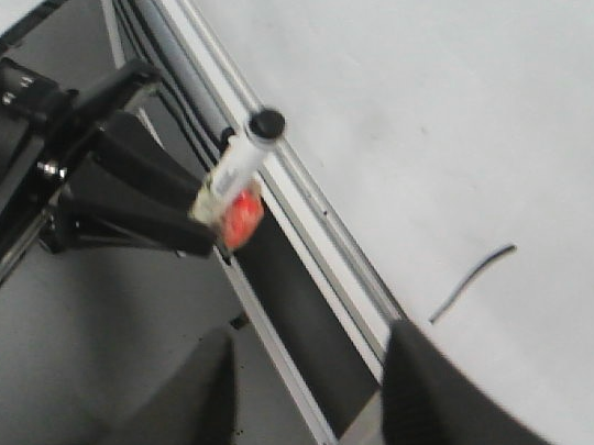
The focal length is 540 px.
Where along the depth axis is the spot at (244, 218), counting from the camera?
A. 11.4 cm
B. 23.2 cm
B.
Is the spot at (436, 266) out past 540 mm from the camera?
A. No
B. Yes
A.
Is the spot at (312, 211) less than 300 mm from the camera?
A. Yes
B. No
B.
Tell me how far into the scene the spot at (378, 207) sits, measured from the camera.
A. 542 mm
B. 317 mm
B.
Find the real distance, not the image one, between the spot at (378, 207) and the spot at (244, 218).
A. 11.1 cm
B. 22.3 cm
A.
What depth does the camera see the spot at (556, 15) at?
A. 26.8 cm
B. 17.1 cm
B.
